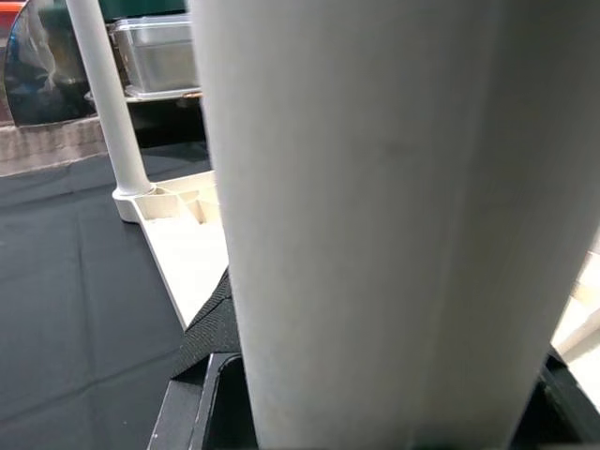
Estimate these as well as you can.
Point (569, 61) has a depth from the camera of 3.5 cm.
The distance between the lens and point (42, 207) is 55.7 cm.
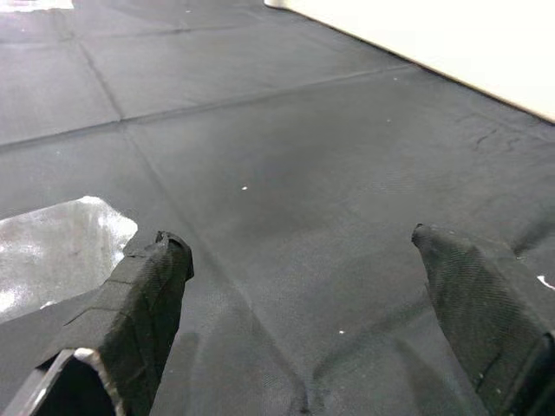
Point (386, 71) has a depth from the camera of 37.4 cm.
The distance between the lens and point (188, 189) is 20.3 cm.
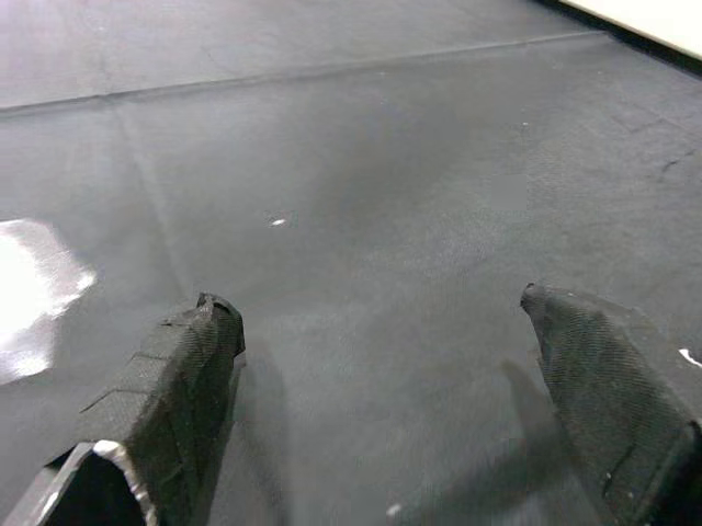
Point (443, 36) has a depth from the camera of 29.6 cm.
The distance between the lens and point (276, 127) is 19.8 cm.
